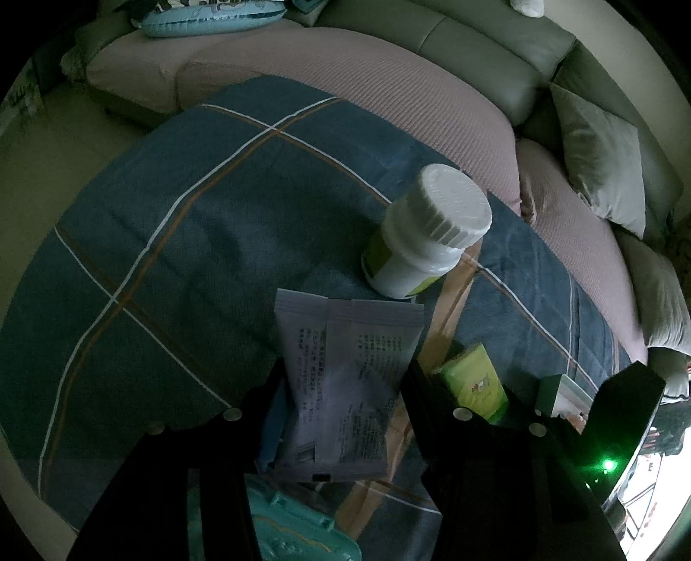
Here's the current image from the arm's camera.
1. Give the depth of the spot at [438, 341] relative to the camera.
200 mm.
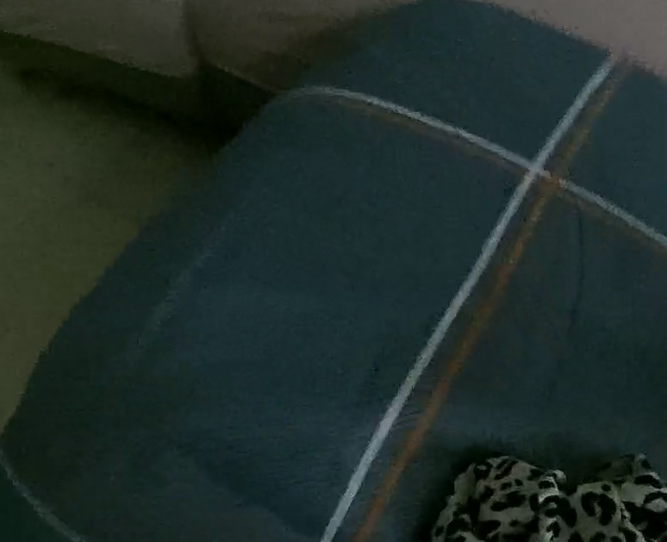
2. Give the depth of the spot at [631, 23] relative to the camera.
313 mm.
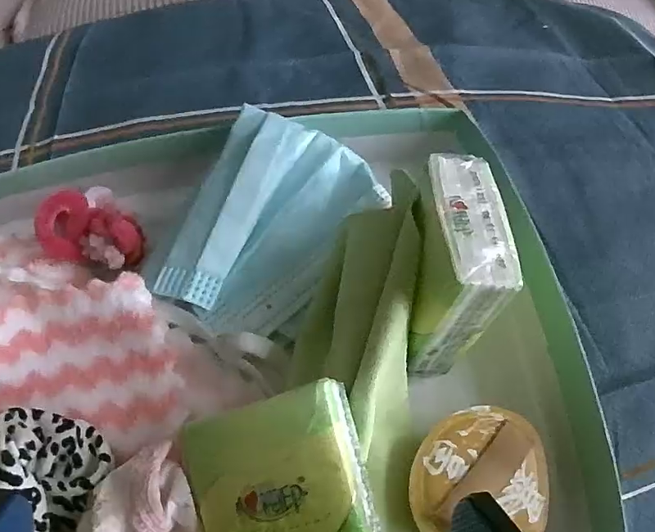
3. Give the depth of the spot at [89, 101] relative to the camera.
261 mm.
